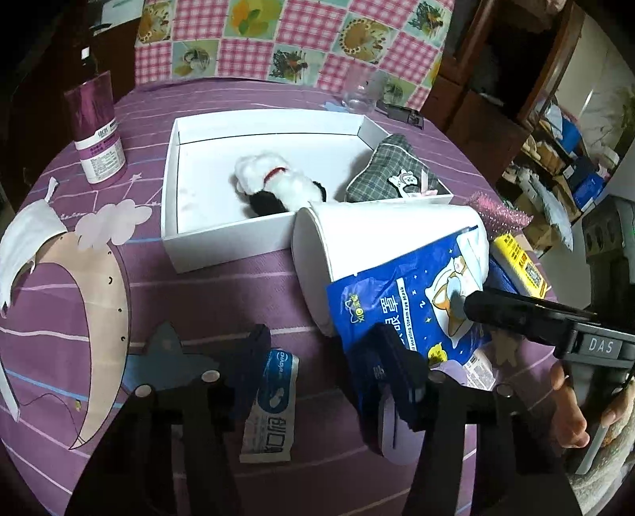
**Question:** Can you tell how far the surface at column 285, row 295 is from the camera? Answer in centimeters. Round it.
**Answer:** around 16 centimeters

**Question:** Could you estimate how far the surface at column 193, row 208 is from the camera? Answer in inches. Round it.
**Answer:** around 7 inches

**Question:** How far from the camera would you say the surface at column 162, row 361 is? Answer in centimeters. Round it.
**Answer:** around 12 centimeters

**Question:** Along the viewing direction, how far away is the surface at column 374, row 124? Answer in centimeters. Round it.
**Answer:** around 30 centimeters

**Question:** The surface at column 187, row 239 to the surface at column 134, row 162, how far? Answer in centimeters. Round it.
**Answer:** around 20 centimeters

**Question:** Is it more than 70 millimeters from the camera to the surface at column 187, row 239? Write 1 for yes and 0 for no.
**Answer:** 1

